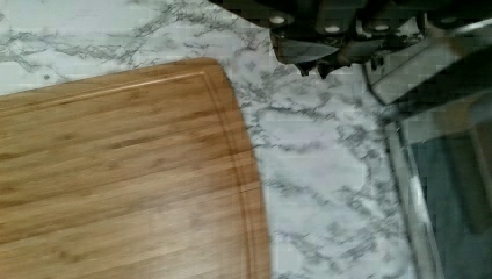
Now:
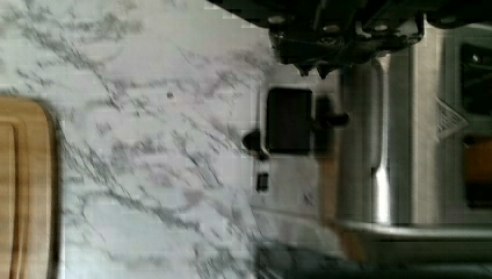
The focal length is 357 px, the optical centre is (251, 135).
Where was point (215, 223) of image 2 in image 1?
[345, 110]
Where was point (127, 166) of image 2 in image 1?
[274, 87]
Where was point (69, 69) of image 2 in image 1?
[214, 33]
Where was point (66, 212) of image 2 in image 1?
[249, 127]
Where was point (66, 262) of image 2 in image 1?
[259, 158]
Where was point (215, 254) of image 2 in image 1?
[352, 131]
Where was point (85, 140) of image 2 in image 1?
[242, 77]
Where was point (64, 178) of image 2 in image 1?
[239, 105]
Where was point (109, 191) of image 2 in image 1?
[269, 106]
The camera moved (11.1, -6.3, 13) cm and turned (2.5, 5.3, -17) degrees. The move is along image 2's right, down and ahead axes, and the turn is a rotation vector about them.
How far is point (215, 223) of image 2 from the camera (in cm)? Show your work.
Same point in image 1: (345, 110)
Lens distortion: small
Without the rotation = (345, 110) rotated by (-2.5, -5.3, 17) degrees = (312, 149)
Parallax in x = 312 − 215 = 97 px
Pixels from centre = 312 − 251 = 61 px
Depth = (focal length × move right − pixels from centre × move ahead) ÷ parallax = (357 × 11.1 − 61 × 13) ÷ 97 = (3962.7 − 793) ÷ 97 = 3169.7 ÷ 97 = 32.7 cm
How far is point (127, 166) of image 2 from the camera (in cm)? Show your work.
Same point in image 1: (274, 87)
Lens distortion: small
Without the rotation = (274, 87) rotated by (-2.5, -5.3, 17) degrees = (252, 107)
Parallax in x = 252 − 127 = 125 px
Pixels from centre = 252 − 251 = 1 px
Depth = (focal length × move right − pixels from centre × move ahead) ÷ parallax = (357 × 11.1 − 1 × 13) ÷ 125 = (3962.7 − 13) ÷ 125 = 3949.7 ÷ 125 = 31.6 cm
